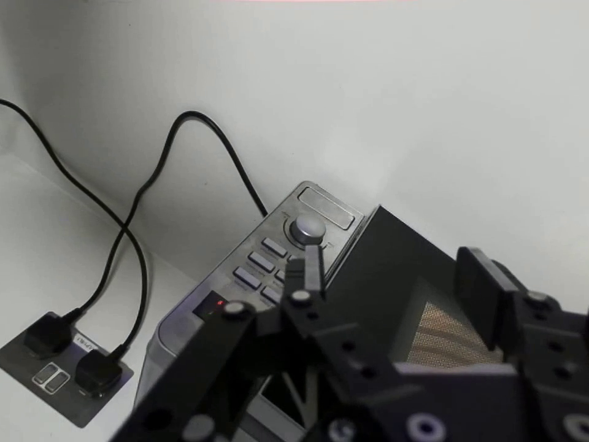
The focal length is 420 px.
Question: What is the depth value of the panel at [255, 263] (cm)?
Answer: Depth: 34.9 cm.

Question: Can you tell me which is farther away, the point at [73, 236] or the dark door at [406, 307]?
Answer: That would be the point at [73, 236].

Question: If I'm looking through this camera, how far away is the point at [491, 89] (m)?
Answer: It's about 0.339 m away.

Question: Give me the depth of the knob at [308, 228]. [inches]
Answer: Maybe 15.2 in.

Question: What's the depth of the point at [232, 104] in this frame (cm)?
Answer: Estimated at 46.8 cm.

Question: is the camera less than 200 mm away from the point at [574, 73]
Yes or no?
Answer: No

